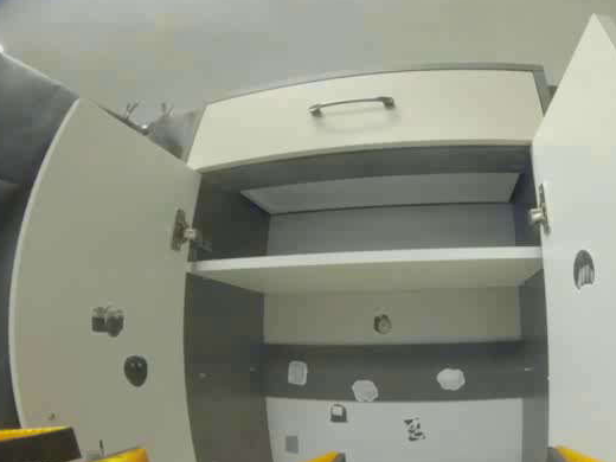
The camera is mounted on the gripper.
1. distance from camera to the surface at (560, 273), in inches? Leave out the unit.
12
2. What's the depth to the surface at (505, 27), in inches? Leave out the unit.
68
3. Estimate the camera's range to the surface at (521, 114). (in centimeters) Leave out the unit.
42
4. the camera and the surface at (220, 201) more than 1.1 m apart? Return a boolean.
false
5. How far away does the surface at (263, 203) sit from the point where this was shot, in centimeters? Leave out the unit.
72
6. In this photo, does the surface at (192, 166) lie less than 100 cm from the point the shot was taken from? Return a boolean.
true
